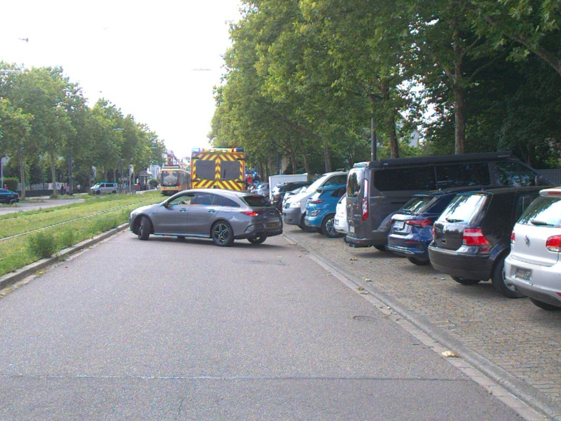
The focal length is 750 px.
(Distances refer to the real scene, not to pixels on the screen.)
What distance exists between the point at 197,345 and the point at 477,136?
101 feet

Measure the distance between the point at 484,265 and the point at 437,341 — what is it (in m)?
2.75

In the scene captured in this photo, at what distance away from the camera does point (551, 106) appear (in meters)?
27.3

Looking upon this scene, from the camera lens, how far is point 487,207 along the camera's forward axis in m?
10.4

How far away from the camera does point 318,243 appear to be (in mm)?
20475

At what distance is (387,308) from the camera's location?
1004 centimetres

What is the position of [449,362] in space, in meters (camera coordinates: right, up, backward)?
(1.53, -1.31, -6.88)

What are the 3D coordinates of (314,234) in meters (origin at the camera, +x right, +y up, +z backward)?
(1.09, -0.72, -24.08)

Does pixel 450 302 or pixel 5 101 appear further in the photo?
pixel 5 101

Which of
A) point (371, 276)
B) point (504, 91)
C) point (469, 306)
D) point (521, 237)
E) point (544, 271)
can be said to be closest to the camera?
point (544, 271)

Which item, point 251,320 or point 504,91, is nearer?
point 251,320

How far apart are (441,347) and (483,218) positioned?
10.6 feet

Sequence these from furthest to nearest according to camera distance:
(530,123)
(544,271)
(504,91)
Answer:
(504,91), (530,123), (544,271)

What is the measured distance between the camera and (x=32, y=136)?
71.1 m

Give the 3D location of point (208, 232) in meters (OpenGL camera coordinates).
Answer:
(-1.93, -0.56, -19.80)

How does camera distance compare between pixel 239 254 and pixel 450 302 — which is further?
pixel 239 254

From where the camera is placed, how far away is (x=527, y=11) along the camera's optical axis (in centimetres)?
1416

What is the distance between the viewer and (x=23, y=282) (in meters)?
11.3

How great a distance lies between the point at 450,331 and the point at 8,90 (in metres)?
71.2

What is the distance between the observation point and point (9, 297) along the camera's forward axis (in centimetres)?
1003

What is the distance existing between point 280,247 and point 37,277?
8221 mm

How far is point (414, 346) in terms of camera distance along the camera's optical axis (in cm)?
759

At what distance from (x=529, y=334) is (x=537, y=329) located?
12.6 inches
